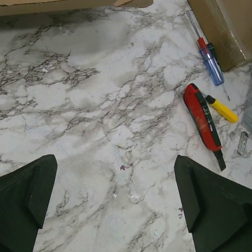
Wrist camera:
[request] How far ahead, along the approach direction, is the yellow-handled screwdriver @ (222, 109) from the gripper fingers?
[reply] 27.1 centimeters
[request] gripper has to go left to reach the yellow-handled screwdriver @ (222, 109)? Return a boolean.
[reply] false
